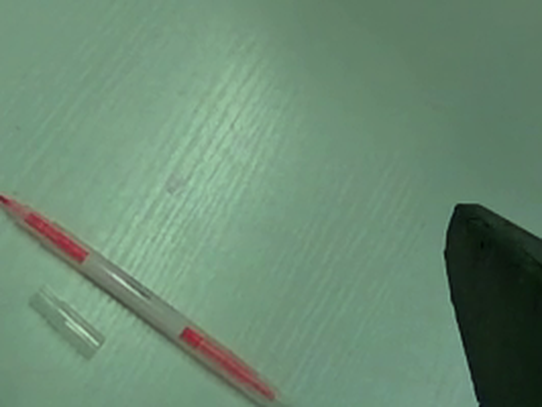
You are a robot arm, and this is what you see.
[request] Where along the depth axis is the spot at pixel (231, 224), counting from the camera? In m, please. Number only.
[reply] 0.340
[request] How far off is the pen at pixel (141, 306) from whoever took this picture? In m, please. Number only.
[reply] 0.319
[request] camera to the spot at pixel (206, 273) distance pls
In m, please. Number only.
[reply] 0.332
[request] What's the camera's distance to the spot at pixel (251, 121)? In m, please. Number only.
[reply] 0.355
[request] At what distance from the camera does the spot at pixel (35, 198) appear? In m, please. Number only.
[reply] 0.325
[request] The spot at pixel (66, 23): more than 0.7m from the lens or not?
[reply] No
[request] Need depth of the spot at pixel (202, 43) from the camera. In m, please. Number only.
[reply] 0.360
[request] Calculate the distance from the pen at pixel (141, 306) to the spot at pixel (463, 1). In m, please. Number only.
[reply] 0.220
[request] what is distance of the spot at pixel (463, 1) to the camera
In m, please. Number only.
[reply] 0.397
